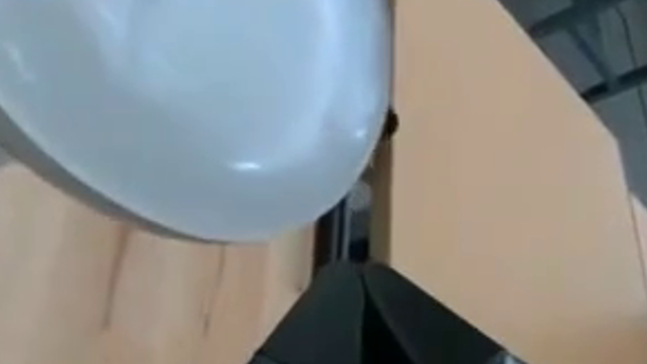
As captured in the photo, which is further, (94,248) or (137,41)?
(94,248)

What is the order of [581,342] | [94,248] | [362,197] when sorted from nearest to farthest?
[94,248]
[362,197]
[581,342]

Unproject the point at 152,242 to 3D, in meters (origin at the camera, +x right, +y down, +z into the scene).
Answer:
(-0.112, 0.039, 0.464)

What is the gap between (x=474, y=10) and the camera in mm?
992

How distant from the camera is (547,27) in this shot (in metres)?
3.147

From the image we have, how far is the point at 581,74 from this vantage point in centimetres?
356.2

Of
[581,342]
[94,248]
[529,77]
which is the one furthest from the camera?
[529,77]

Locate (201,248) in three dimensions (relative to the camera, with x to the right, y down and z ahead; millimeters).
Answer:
(-85, 46, 495)

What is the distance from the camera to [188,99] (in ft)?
0.330

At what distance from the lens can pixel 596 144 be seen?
4.092 ft

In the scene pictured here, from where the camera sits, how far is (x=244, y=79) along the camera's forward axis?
0.360ft

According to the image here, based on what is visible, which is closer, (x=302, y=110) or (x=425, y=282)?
(x=302, y=110)

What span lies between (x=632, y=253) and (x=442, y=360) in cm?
123.6

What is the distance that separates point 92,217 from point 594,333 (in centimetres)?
74.7

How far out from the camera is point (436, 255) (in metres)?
0.704

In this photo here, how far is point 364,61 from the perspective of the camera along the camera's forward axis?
0.131 meters

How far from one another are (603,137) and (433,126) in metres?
0.628

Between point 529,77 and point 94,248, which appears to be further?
point 529,77

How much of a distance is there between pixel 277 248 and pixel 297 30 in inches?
17.46

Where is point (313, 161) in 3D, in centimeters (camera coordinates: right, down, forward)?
(-0.2, -0.3, 11.9)

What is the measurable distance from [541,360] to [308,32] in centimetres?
76.7

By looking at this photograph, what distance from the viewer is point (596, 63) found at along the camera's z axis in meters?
3.432

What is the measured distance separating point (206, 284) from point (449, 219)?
0.338 m
